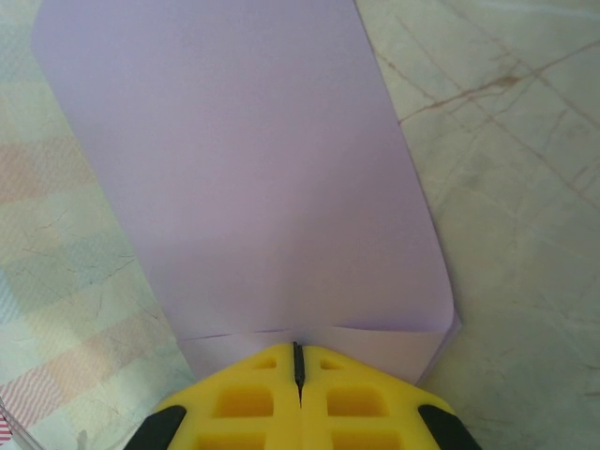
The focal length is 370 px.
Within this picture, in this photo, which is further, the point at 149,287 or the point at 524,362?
the point at 149,287

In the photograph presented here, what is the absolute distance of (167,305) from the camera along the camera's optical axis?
0.128m

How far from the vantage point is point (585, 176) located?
0.157 ft

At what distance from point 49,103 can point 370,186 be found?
0.128 metres

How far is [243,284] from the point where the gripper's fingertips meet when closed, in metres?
0.026

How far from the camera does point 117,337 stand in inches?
6.58

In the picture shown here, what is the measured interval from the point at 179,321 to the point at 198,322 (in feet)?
0.036

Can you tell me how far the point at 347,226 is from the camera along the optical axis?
0.240ft

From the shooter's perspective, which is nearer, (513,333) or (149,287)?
(513,333)

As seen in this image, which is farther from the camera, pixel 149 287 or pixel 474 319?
pixel 149 287

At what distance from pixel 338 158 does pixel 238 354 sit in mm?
72

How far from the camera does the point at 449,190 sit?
2.32 inches

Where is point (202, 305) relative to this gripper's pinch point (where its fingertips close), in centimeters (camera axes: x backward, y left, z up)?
(-2.1, 3.0, 1.1)

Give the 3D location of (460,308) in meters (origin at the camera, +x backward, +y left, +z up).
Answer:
(-0.064, -0.029, -0.014)

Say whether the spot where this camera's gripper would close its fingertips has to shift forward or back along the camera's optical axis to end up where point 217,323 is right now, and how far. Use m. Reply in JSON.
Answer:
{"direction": "forward", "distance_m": 0.020}

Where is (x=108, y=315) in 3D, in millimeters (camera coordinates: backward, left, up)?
(-165, 84, -40)

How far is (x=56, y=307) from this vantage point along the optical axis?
20.8cm

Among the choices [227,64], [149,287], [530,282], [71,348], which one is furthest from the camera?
[71,348]

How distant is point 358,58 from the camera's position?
61mm

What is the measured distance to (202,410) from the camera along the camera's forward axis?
6.3 centimetres

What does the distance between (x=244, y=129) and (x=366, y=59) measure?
0.104 feet

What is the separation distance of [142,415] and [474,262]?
186 millimetres

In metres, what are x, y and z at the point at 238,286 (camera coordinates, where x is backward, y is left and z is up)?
(-0.100, 0.015, -0.016)

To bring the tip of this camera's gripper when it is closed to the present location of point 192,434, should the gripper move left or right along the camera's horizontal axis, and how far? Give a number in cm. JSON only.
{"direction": "left", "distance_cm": 1.7}

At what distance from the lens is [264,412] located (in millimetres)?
72

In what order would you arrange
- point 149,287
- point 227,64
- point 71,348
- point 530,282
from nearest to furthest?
point 530,282 → point 227,64 → point 149,287 → point 71,348
